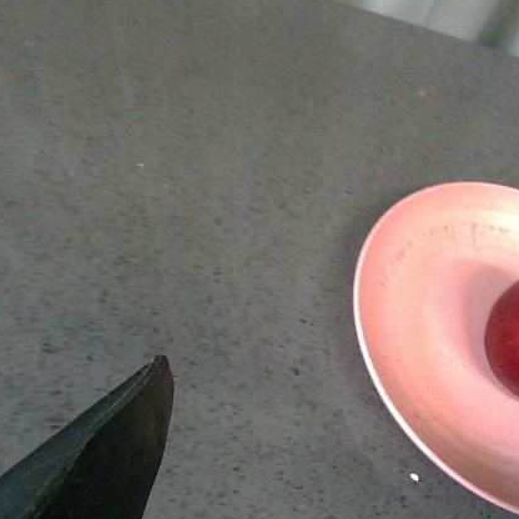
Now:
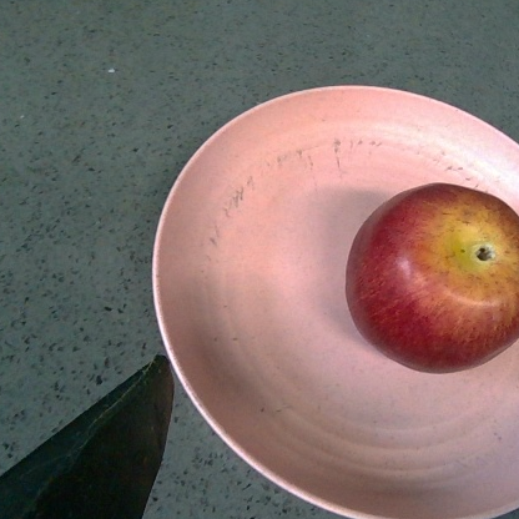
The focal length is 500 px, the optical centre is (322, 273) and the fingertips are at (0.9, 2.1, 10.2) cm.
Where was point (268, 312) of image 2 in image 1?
[421, 345]
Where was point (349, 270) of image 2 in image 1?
[493, 322]
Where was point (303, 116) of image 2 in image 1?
[452, 201]
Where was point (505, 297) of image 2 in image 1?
out of view
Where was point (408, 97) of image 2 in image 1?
out of view
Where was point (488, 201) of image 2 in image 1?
out of view
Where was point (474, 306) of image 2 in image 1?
out of view
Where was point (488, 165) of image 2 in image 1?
out of view
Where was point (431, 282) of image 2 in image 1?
out of view
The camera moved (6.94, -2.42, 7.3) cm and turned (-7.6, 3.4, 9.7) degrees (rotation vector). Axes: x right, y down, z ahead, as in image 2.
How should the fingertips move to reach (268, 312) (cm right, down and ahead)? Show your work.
In image 1: (421, 345)
Lens distortion: small
Without the rotation = (421, 345) rotated by (7.6, -3.4, -9.7) degrees = (395, 263)
Parallax in x = 395 − 268 = 127 px
Pixels from centre = 395 − 322 = 73 px
Depth = (focal length × move right − pixels from centre × move ahead) ÷ parallax = (500 × 6.94 − 73 × 7.3) ÷ 127 = (3470 − 532.9) ÷ 127 = 2937.1 ÷ 127 = 23.1 cm
Right of the camera = (x − centre x) × depth ÷ focal length = (268 − 322) × 23.1 ÷ 500 = -2.5 cm
Down from the camera = (y − centre y) × depth ÷ focal length = (312 − 273) × 23.1 ÷ 500 = 1.8 cm
From the fingertips = (right, down, depth) − fingertips = (-2.5, 1.8, 23.1) − (0.9, 2.1, 10.2) = (-3.4, -0.3, 12.9) cm
Is that point where the fingertips would close? no
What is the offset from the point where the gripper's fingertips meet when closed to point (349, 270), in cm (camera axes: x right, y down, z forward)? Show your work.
In image 1: (493, 322)
Lens distortion: small
Without the rotation = (493, 322) rotated by (7.6, -3.4, -9.7) degrees = (461, 229)
Parallax in x = 461 − 349 = 112 px
Pixels from centre = 461 − 322 = 139 px
Depth = (focal length × move right − pixels from centre × move ahead) ÷ parallax = (500 × 6.94 − 139 × 7.3) ÷ 112 = (3470 − 1014.7) ÷ 112 = 2455.3 ÷ 112 = 21.9 cm
Right of the camera = (x − centre x) × depth ÷ focal length = (349 − 322) × 21.9 ÷ 500 = 1.2 cm
Down from the camera = (y − centre y) × depth ÷ focal length = (270 − 273) × 21.9 ÷ 500 = -0.1 cm
From the fingertips = (right, down, depth) − fingertips = (1.2, -0.1, 21.9) − (0.9, 2.1, 10.2) = (0.3, -2.2, 11.7) cm
Is that point where the fingertips would close? no
